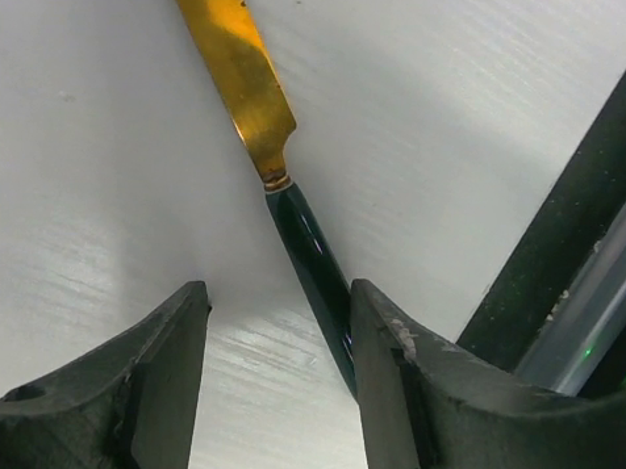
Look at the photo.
Question: In this image, which is closer: the point at column 172, row 47 or the point at column 529, row 347?
Answer: the point at column 172, row 47

Question: So how far away from us is the point at column 614, row 245 in this picture in cm?
Answer: 18.4 cm

Question: Quick one: the point at column 279, row 347 nearer the lens than the knife near column 236, row 61? (Y/N)
Answer: N

Question: Tell me the distance between the camera and the point at column 326, row 449. Answer in cm.
Answer: 17.4 cm

Question: Which one is farther, camera-wise: the point at column 614, row 143 or the point at column 389, row 443?
Answer: the point at column 614, row 143

Question: What distance separates the point at column 172, row 47 from the knife near column 236, row 61 in cm?
Answer: 1.6 cm

